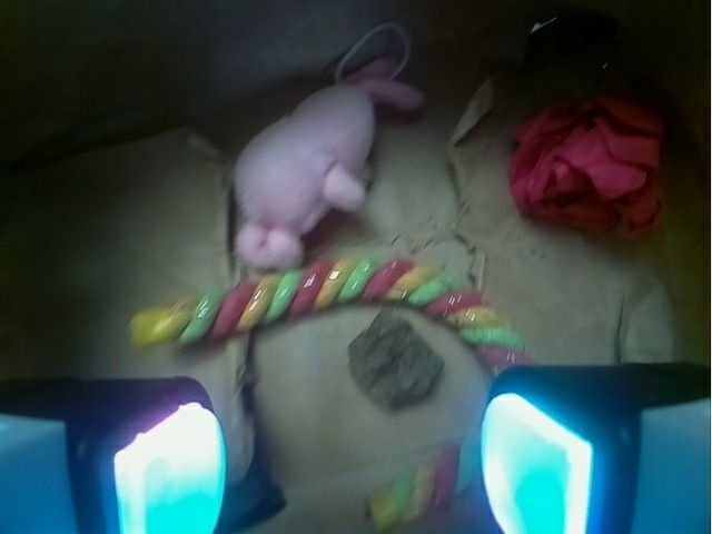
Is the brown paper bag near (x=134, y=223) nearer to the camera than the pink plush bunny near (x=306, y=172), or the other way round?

The pink plush bunny, it seems.

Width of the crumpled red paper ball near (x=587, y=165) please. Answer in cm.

Around 5.3 cm across.

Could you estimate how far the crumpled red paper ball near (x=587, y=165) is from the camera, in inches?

4.6 in, roughly.

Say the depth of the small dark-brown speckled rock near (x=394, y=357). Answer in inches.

Around 5.3 in.

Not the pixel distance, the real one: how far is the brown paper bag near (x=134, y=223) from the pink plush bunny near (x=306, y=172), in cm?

roughly 8.3 cm

